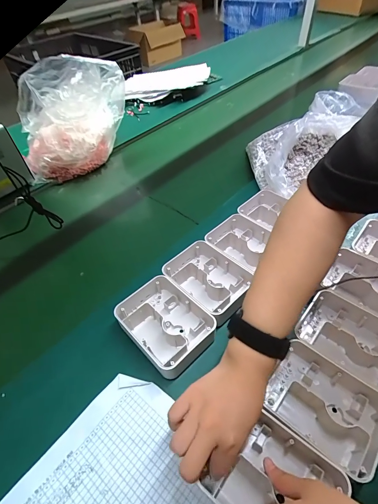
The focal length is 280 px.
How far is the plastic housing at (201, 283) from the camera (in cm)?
45.5
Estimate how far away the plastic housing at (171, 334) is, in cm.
41.2
